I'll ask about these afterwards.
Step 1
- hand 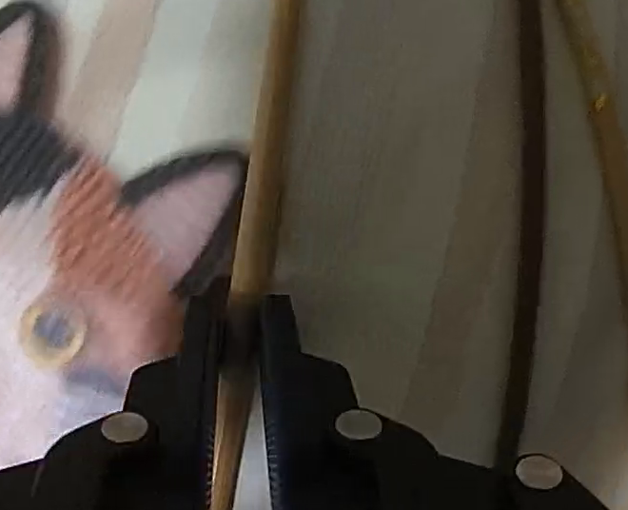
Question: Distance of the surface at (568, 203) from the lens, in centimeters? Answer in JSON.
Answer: {"value_cm": 16.4}

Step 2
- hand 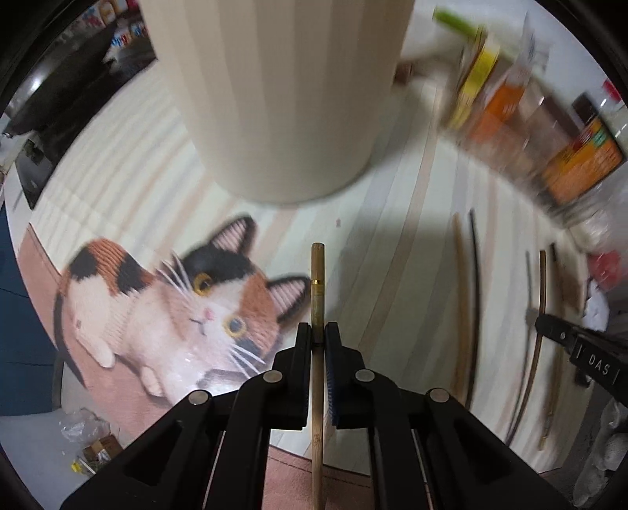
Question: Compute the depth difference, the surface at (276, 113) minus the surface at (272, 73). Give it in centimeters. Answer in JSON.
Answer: {"value_cm": 2.5}

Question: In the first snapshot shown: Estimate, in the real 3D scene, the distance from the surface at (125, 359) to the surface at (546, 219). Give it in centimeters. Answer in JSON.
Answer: {"value_cm": 12.5}

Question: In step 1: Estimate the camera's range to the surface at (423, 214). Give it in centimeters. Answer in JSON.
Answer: {"value_cm": 16.1}

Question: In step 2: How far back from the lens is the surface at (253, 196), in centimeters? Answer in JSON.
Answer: {"value_cm": 17.7}

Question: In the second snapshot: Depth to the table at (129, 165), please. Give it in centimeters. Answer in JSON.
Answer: {"value_cm": 20.1}

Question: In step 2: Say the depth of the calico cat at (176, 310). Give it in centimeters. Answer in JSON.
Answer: {"value_cm": 16.4}

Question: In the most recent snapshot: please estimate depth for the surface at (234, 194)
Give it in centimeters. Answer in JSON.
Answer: {"value_cm": 18.7}

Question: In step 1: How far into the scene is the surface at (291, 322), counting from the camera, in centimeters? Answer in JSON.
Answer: {"value_cm": 11.9}

